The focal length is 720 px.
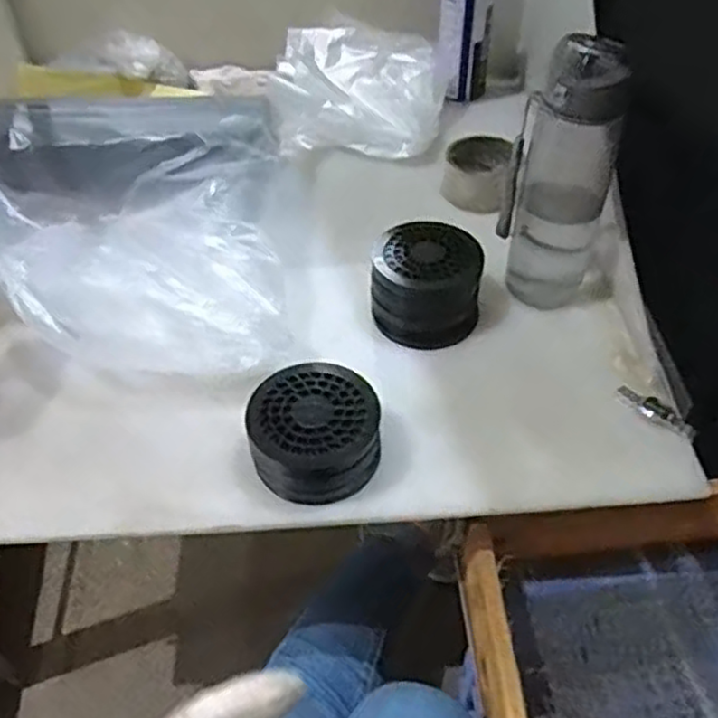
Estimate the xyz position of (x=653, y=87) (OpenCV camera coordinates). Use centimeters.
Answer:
(35.9, -33.1, 87.8)

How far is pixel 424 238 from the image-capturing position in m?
0.657

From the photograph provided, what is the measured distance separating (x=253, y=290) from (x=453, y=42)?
0.452 m

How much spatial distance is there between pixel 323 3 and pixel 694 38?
466mm

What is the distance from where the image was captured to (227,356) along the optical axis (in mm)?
573

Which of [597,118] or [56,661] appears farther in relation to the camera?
[56,661]

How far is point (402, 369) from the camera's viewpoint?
636 millimetres

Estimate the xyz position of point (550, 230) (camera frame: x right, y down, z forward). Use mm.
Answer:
(171, -115, 643)

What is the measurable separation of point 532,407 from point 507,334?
8.5 centimetres

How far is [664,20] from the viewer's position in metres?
0.850

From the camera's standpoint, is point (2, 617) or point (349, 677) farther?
point (2, 617)

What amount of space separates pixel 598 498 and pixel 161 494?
12.93 inches

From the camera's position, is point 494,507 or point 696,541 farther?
point 696,541

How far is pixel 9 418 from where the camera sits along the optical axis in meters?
0.588

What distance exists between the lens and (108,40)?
837mm

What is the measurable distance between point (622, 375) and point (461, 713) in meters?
0.303

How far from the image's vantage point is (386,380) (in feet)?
2.055

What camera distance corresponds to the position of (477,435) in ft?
1.945

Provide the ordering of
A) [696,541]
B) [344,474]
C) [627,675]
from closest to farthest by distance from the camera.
[344,474] → [696,541] → [627,675]

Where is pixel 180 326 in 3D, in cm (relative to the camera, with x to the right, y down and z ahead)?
(-14.1, -2.5, 57.0)

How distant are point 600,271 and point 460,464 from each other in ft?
0.906

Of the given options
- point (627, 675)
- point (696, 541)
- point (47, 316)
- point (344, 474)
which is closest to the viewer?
point (344, 474)

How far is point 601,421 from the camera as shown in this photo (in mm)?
594
